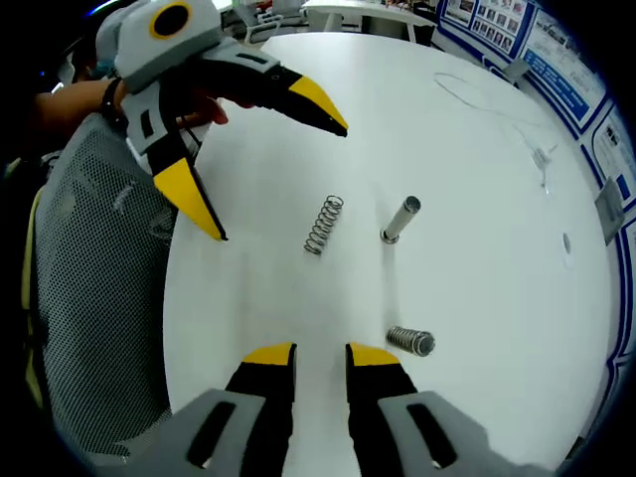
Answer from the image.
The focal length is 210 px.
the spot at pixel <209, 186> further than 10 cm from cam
Yes
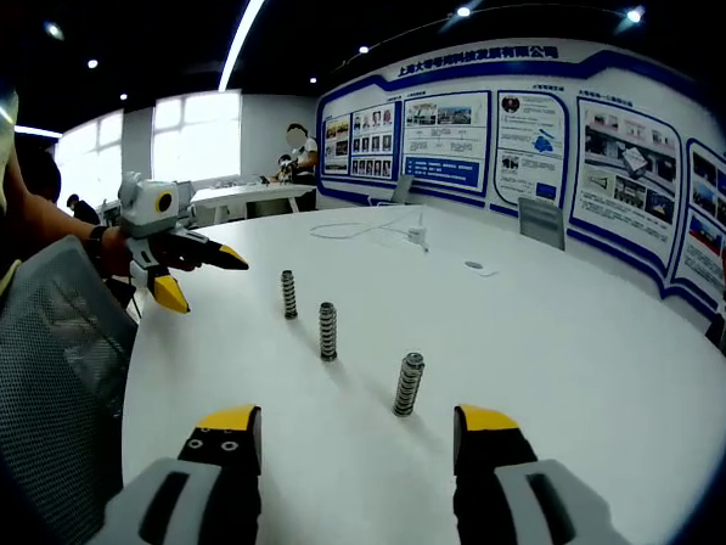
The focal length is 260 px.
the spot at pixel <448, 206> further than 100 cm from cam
Yes
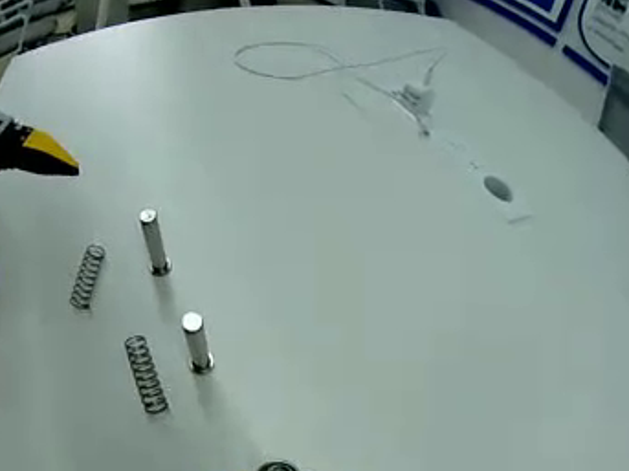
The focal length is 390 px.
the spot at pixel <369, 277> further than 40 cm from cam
No
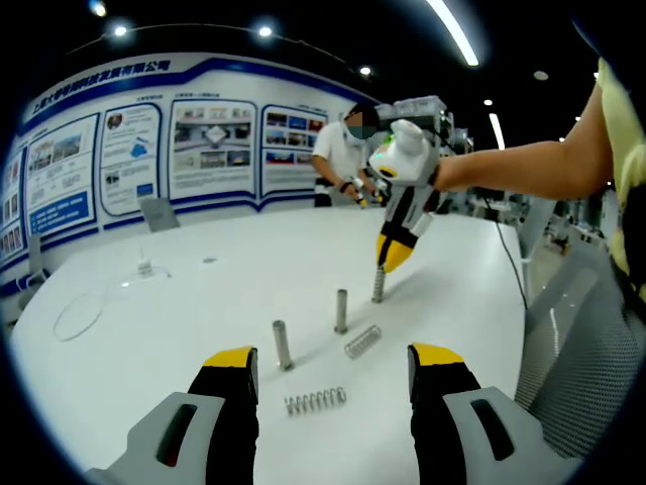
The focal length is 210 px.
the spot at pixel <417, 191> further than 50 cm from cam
No
